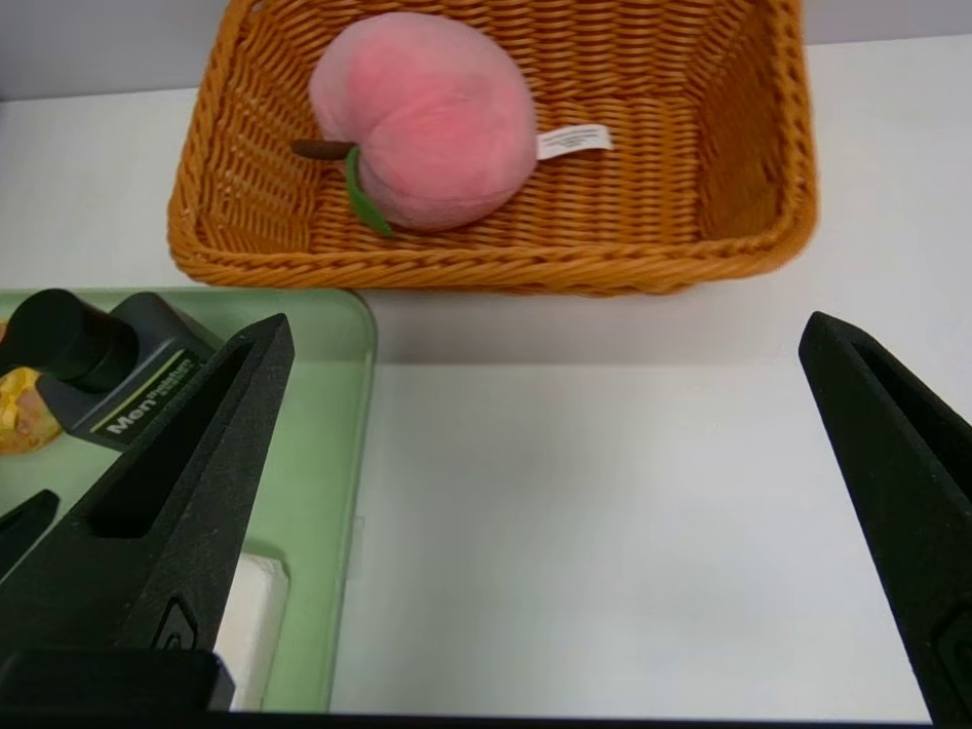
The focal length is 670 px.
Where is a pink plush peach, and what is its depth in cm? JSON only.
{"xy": [426, 124], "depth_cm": 31.0}
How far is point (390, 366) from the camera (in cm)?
37.3
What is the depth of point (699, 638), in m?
0.302
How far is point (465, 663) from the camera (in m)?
0.313
